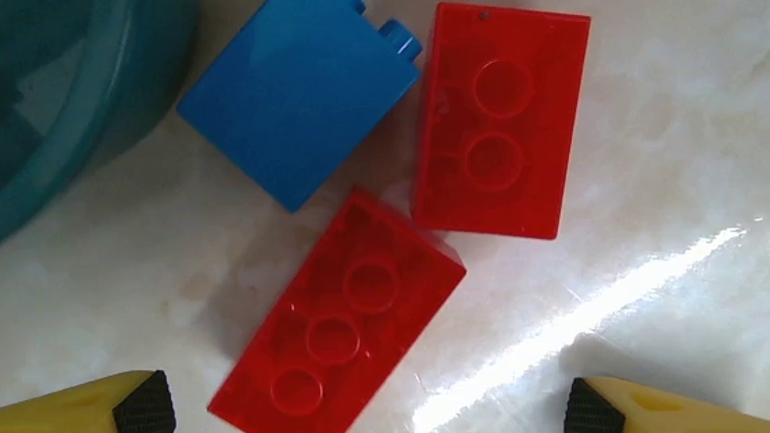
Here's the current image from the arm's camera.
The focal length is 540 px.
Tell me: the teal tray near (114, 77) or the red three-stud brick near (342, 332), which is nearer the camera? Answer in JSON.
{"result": "teal tray"}
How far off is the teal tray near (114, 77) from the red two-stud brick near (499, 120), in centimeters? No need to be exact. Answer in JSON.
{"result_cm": 8}
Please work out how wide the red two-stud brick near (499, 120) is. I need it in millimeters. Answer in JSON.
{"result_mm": 33}
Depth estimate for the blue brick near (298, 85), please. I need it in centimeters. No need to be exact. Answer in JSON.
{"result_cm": 10}
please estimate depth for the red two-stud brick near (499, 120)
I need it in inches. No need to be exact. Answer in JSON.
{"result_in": 5}
